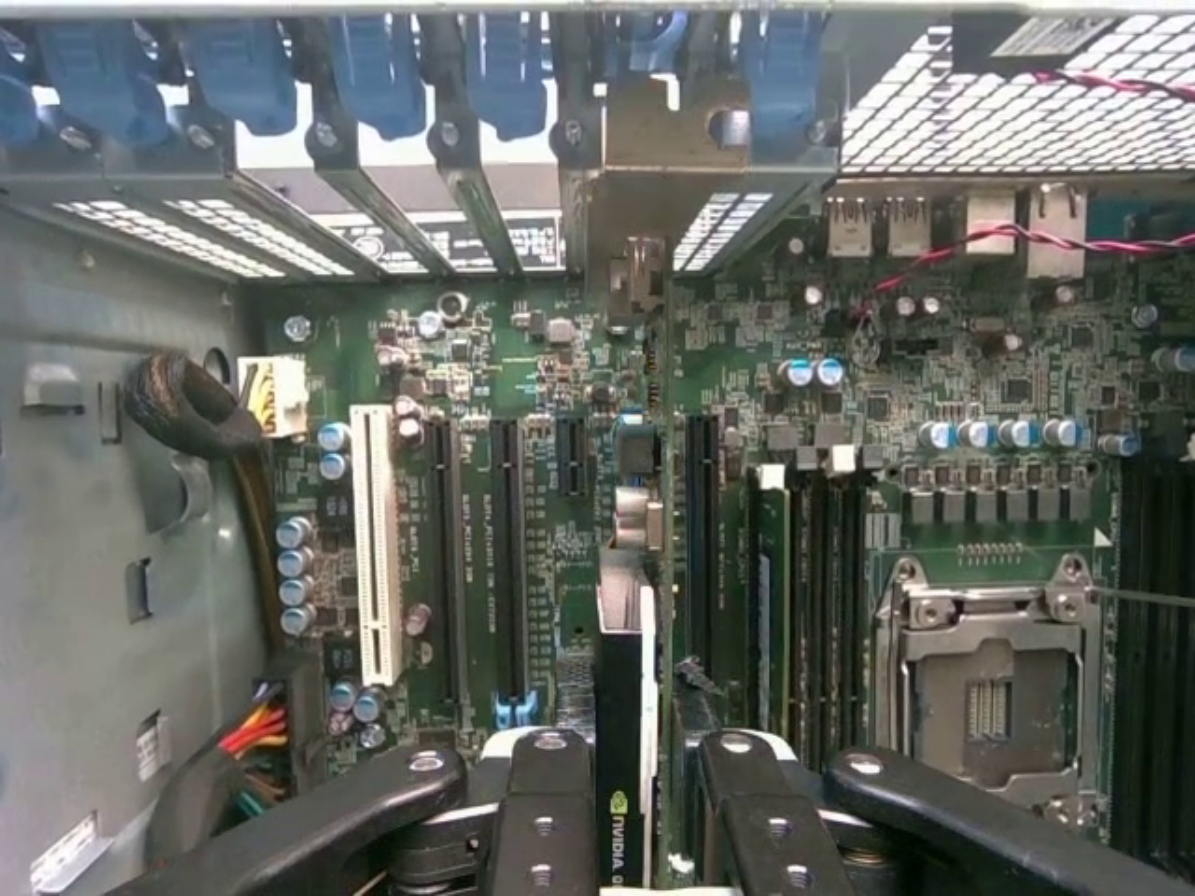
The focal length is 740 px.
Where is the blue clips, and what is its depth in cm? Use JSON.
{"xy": [505, 73], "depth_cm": 10.8}
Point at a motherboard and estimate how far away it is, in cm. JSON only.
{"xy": [561, 372], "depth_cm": 23.2}
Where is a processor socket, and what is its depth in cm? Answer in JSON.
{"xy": [981, 689], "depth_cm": 24.0}
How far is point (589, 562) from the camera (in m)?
0.237
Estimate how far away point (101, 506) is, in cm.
16.2
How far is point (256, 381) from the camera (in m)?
0.205
